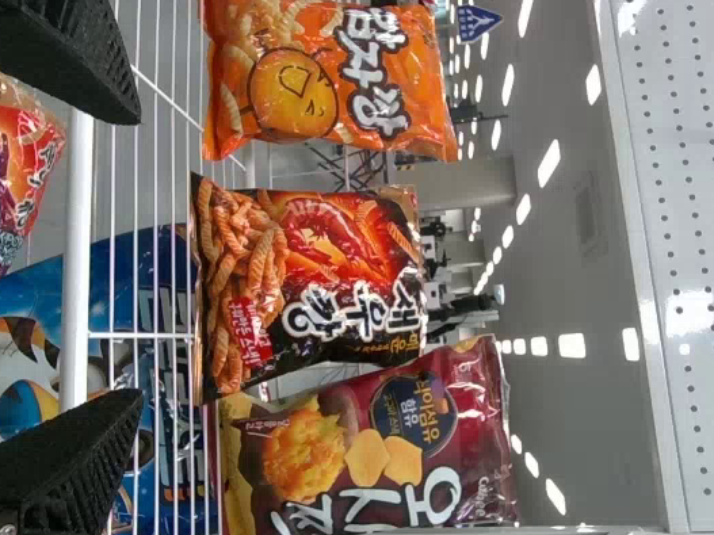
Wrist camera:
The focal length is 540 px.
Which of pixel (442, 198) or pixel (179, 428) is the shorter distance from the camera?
pixel (179, 428)
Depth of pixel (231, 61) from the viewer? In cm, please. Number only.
42.5
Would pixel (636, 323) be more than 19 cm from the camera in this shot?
Yes
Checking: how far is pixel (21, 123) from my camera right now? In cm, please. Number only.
46.3
